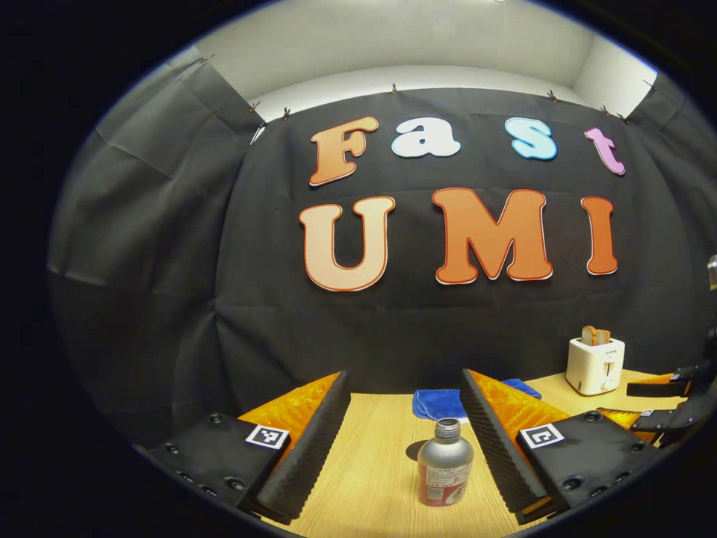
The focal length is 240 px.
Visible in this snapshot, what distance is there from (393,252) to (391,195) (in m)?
0.207

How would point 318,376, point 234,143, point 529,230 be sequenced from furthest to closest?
point 234,143 > point 318,376 > point 529,230

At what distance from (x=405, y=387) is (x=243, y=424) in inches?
25.97

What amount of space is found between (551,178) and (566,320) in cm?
53.3

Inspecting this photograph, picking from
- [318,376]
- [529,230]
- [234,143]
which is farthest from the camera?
[234,143]

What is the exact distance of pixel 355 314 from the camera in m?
0.668

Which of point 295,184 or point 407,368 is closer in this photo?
point 407,368

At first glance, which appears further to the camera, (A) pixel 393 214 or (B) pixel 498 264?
(A) pixel 393 214

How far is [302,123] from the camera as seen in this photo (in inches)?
34.22

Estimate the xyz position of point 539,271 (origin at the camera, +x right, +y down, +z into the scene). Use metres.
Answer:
(0.515, 0.006, 0.543)

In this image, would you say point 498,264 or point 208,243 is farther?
point 208,243

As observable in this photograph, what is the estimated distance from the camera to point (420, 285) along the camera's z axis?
62.5cm

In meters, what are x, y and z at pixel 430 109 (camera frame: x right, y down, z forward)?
(0.246, -0.726, 0.720)

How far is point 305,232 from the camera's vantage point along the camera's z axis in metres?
0.752

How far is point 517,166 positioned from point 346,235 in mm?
619

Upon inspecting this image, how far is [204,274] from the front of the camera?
0.718m

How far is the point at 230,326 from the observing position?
75.7cm

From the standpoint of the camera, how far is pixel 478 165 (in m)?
0.624

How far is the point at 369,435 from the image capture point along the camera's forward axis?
1.292 feet

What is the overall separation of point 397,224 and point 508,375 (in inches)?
24.64

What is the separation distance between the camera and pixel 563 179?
0.533 metres

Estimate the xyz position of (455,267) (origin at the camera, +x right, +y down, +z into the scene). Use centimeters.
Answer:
(25.7, -0.6, 59.6)

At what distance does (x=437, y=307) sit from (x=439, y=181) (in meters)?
0.426
